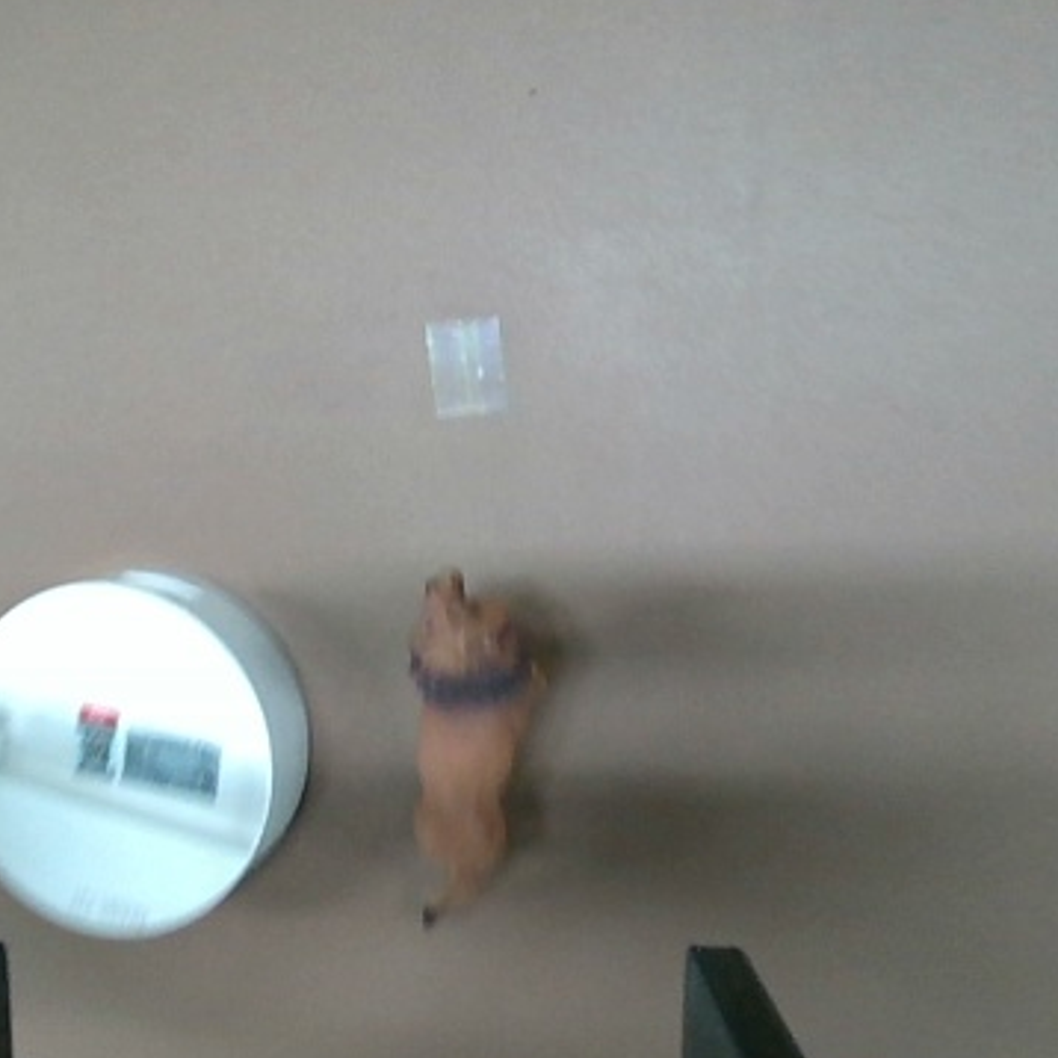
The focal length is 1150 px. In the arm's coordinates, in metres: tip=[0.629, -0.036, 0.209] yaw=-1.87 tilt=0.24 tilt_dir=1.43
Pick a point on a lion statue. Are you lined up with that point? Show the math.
Lion statue: pixel (471, 737)
Going straight down, the gripper lands at: (517, 695)
Error right in the picture ≈ -0.013 m
Error up in the picture ≈ -0.012 m
Picture right, in the arm's axes = (cos(yaw), sin(yaw)) = (cos(-1.87), sin(-1.87)) = (-0.295, -0.956)
Picture up, in the arm's axes = (-sin(yaw), cos(yaw)) = (0.956, -0.295)
Move = error right * picture right + error up * picture up = -0.013 * (-0.295, -0.956) + (-0.012) * (0.956, -0.295) = (-0.008, 0.016) m
New position = tip + move = (0.629, -0.036) + (-0.008, 0.016) = (0.621, -0.020) m
Length of the move = sqrt((-0.008)^2 + 0.016^2) = 0.018 m
Lined up (within 0.02 m)? 0.018 < 0.02, so yes
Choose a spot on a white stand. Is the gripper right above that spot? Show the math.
White stand: pixel (134, 758)
Going straight down, the gripper lands at: (517, 695)
Error right in the picture ≈ -0.132 m
Error up in the picture ≈ -0.033 m
Picture right, in the arm's axes = (cos(yaw), sin(yaw)) = (cos(-1.87), sin(-1.87)) = (-0.295, -0.956)
Picture up, in the arm's axes = (-sin(yaw), cos(yaw)) = (0.956, -0.295)
Move = error right * picture right + error up * picture up = -0.132 * (-0.295, -0.956) + (-0.033) * (0.956, -0.295) = (0.007, 0.136) m
New position = tip + move = (0.629, -0.036) + (0.007, 0.136) = (0.636, 0.100) m
Length of the move = sqrt(0.007^2 + 0.136^2) = 0.136 m
Lined up (within 0.02 m)? 0.136 >= 0.02, so no
